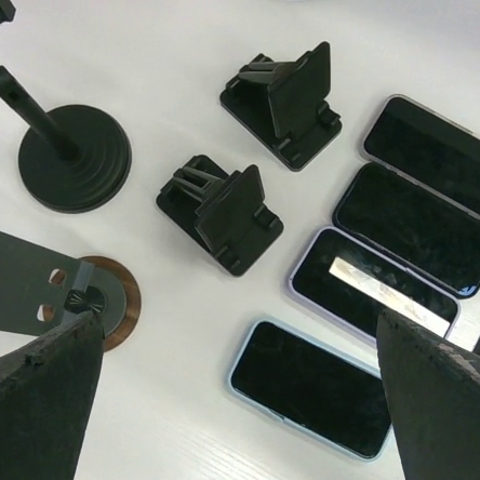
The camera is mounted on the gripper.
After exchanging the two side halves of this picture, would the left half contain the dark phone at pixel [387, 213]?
Yes.
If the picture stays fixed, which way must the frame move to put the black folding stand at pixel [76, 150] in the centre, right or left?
Left.
